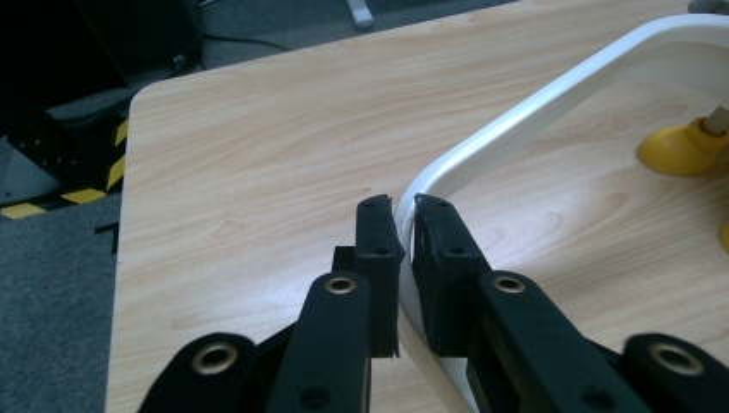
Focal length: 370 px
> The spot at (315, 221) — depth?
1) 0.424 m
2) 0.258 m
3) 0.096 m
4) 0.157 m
2
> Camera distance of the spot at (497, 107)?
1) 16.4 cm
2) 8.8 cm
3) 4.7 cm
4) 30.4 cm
4
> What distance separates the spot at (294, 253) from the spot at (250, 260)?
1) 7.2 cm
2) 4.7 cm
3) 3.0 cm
3
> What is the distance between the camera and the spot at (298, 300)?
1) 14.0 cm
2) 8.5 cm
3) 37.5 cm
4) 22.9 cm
4
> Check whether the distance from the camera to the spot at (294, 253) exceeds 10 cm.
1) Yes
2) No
1
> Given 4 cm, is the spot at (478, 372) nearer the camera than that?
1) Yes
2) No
2
